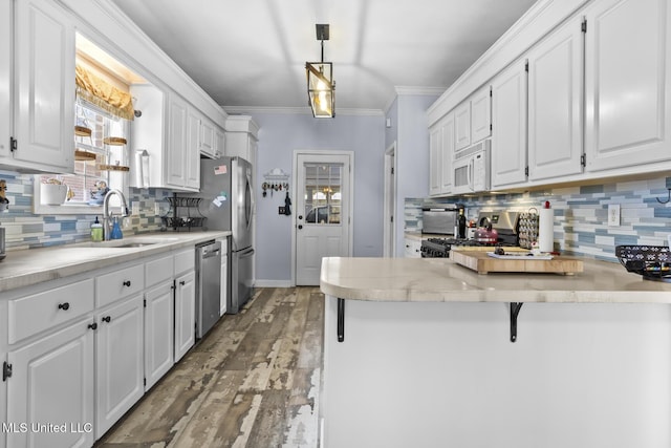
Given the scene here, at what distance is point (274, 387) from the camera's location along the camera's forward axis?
2.46m

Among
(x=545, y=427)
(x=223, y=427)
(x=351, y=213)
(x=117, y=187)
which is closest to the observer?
(x=545, y=427)

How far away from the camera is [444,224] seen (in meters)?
4.07

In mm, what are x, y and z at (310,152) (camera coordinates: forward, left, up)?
(5453, 349, 1009)

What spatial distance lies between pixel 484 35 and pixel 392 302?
2.71m

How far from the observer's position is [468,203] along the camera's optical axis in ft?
13.6

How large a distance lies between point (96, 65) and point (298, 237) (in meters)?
3.27

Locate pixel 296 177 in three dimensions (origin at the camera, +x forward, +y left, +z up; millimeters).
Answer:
(5465, 557, 654)

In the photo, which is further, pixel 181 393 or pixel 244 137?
pixel 244 137

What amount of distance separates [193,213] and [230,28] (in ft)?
6.42

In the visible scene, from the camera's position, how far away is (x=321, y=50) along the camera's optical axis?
3336mm

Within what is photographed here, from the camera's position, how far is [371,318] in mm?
1354

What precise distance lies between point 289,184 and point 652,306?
15.0 feet

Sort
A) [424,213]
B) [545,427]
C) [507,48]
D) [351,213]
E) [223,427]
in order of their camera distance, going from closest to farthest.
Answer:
[545,427] → [223,427] → [507,48] → [424,213] → [351,213]

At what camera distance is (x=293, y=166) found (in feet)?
17.9

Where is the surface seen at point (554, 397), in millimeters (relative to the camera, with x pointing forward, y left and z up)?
(1342, -761, -602)

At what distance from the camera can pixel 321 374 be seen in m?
2.66

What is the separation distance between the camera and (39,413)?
142 centimetres

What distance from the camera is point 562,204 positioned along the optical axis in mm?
2496

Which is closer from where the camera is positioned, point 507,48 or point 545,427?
point 545,427

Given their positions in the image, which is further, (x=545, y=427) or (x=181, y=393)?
(x=181, y=393)

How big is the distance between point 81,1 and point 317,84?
53.9 inches

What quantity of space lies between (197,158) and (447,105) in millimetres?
2582
